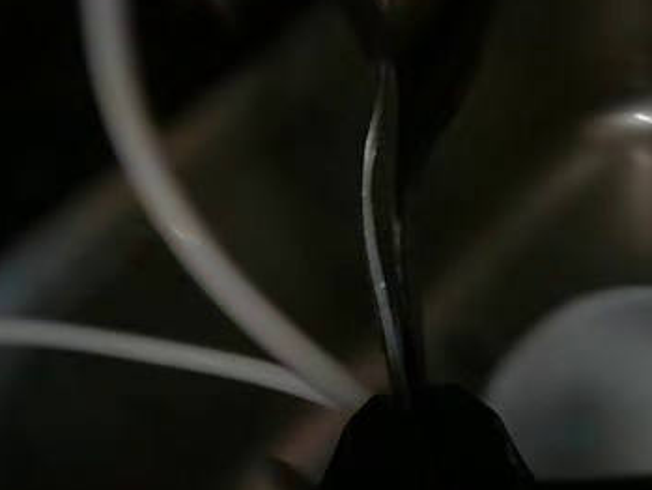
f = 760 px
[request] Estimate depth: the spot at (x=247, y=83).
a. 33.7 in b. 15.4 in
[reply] b. 15.4 in
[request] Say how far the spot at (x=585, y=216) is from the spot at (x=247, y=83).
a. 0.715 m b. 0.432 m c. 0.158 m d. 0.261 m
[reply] d. 0.261 m
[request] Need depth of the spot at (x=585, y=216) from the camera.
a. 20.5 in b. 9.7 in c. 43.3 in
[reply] a. 20.5 in
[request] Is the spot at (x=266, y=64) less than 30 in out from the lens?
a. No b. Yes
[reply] b. Yes
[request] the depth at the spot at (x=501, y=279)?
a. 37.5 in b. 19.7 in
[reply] b. 19.7 in
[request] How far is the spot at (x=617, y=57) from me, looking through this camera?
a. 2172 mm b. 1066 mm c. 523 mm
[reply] c. 523 mm
